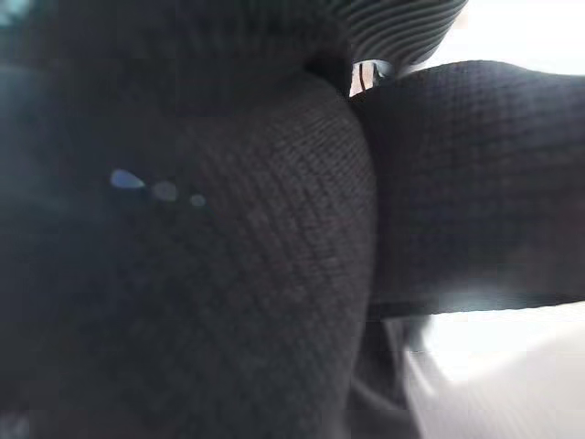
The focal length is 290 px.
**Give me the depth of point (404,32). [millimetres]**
roughly 81 millimetres

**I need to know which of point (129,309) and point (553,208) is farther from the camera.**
point (553,208)

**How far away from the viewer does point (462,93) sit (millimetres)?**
roughly 64 millimetres

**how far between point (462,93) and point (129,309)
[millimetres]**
roughly 80 millimetres

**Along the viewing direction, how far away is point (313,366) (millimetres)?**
roughly 62 millimetres

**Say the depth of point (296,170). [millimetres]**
roughly 64 millimetres

